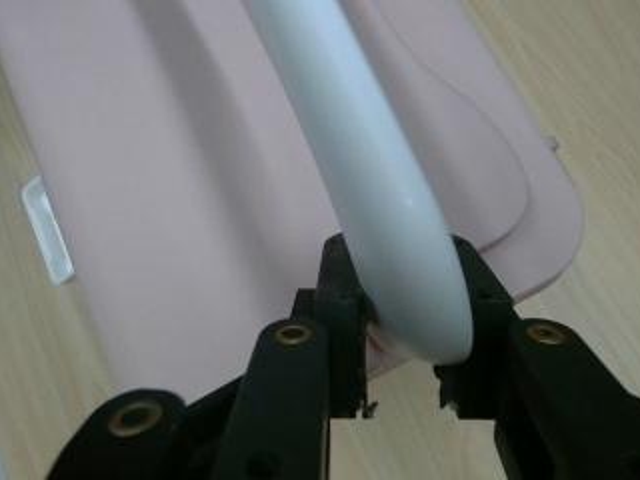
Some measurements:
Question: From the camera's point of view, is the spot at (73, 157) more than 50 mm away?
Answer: Yes

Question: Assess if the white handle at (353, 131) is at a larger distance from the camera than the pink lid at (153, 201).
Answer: No

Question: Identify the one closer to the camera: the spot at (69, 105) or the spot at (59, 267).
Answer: The spot at (69, 105)

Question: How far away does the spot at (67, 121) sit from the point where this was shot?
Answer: 124 mm

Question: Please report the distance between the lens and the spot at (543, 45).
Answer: 306 mm

